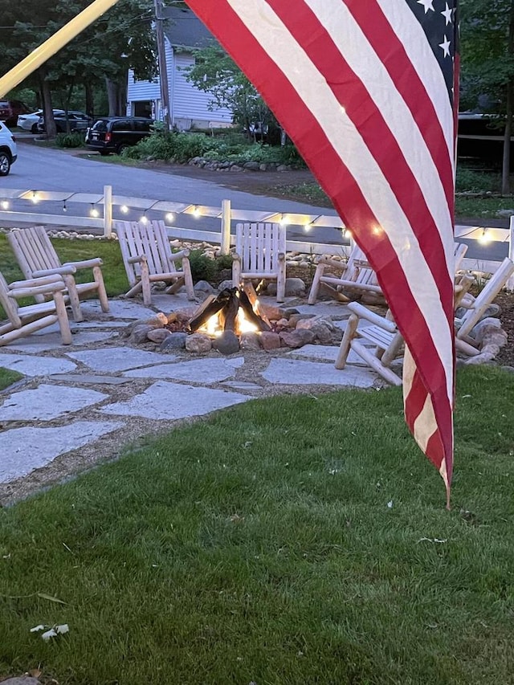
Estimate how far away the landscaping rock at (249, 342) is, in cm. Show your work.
Opposite edges: (239, 341), (259, 341)
Actual span ≈ 17.4 cm
Span in the image = 259 − 239 = 20 px
Focal length ≈ 750 px
Distance from the camera = focal length × actual span / span in the image = 750 × 17.4 / 20 = 652.5 cm
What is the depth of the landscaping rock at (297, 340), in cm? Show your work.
Opposite edges: (281, 342), (314, 335)
Actual span ≈ 31.0 cm
Span in the image = √((314 − 281)² + (342 − 335)²) = 34 px
Distance from the camera = focal length × actual span / span in the image = 750 × 31.0 / 34 = 683.8 cm
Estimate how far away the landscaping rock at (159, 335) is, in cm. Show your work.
Opposite edges: (147, 333), (171, 333)
Actual span ≈ 22.2 cm
Span in the image = 171 − 147 = 24 px
Distance from the camera = focal length × actual span / span in the image = 750 × 22.2 / 24 = 693.8 cm
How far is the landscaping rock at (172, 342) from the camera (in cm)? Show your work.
Opposite edges: (161, 344), (185, 342)
Actual span ≈ 21.8 cm
Span in the image = √((185 − 161)² + (344 − 342)²) = 24 px
Distance from the camera = focal length × actual span / span in the image = 750 × 21.8 / 24 = 681.2 cm
